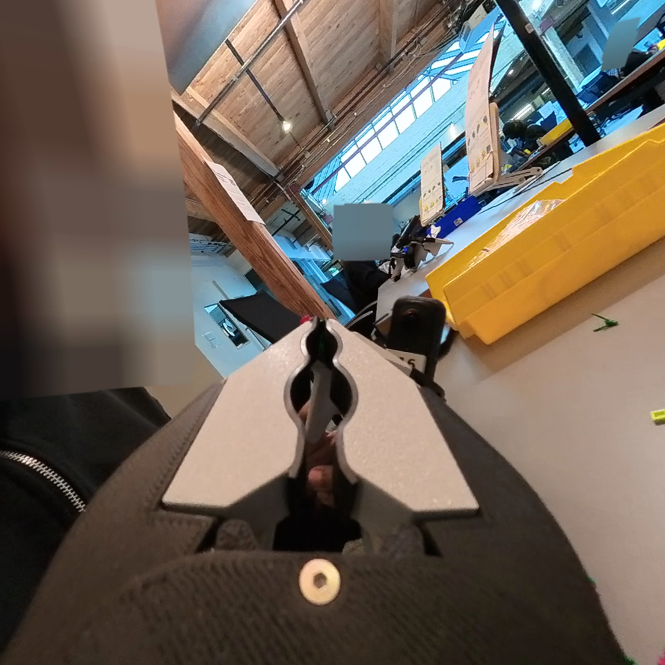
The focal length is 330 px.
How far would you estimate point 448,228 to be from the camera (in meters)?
1.981

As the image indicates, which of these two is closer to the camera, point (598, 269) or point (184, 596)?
point (184, 596)

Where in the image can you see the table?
(548, 491)

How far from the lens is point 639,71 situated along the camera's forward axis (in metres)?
1.941

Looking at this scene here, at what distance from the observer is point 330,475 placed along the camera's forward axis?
239 millimetres

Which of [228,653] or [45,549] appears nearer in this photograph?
[228,653]

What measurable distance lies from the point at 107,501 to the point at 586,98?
590.2cm

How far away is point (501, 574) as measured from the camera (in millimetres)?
53

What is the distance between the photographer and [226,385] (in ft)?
0.304

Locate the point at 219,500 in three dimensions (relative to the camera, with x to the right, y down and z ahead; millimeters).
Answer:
(-22, 33, 62)

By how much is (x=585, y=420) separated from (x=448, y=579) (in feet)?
0.820

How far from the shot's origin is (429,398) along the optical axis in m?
0.090

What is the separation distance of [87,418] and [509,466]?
27.0 cm

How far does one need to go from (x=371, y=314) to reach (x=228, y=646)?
3.384 ft

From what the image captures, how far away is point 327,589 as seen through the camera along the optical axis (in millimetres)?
50

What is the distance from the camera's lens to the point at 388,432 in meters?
0.079

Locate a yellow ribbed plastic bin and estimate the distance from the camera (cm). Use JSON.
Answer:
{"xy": [578, 246], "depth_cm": 40.3}

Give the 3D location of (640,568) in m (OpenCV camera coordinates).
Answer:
(0.136, 0.105, 0.146)
